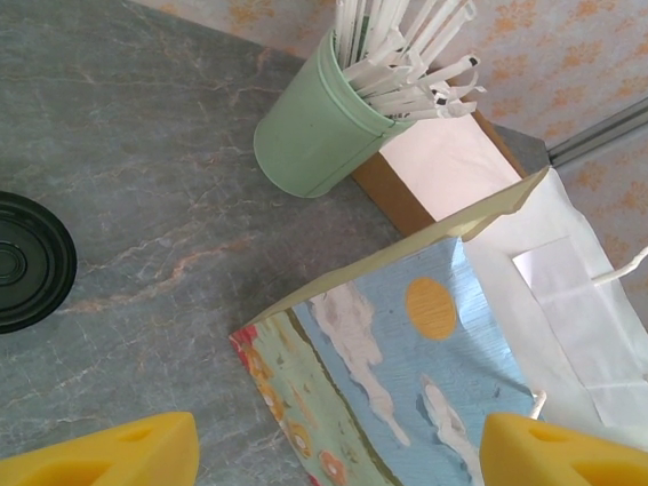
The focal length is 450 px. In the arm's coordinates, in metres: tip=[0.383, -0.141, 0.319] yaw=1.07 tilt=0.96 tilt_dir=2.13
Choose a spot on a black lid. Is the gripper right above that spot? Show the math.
Black lid: pixel (24, 254)
Spot straight below the gripper: (110, 432)
Gap right in the image: about -0.075 m
Gap up in the image: about 0.113 m
Image right, in the arm's axes = (cos(yaw), sin(yaw)) = (cos(1.07), sin(1.07)) = (0.480, 0.877)
Image up, in the arm's axes = (-sin(yaw), cos(yaw)) = (-0.877, 0.480)
Move = gap right * image right + gap up * image up = -0.075 * (0.480, 0.877) + 0.113 * (-0.877, 0.480) = (-0.135, -0.012) m
Target = tip + move = (0.383, -0.141) + (-0.135, -0.012) = (0.248, -0.153) m
Length of the move = sqrt((-0.135)^2 + (-0.012)^2) = 0.136 m
Lined up (within 0.02 m)? 0.136 >= 0.02, so no
